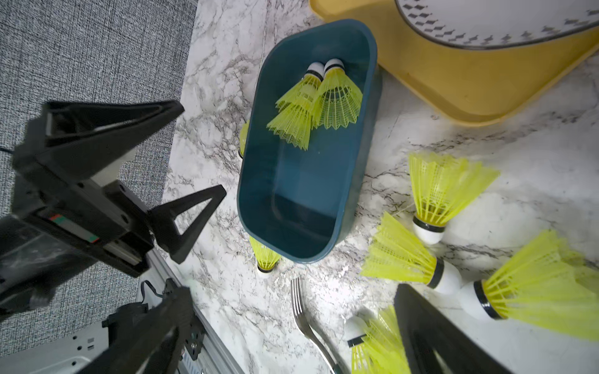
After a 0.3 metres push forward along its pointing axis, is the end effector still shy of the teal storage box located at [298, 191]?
No.
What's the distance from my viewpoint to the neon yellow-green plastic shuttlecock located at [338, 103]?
0.267 metres.
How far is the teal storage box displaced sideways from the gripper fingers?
Right 0.007 metres.
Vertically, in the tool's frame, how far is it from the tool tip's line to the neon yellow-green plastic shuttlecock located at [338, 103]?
Up 0.052 metres.
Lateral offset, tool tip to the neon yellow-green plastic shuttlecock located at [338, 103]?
Right 0.056 metres.
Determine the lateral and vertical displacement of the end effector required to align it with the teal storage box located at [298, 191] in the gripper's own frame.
Right 0.007 metres and down 0.064 metres.
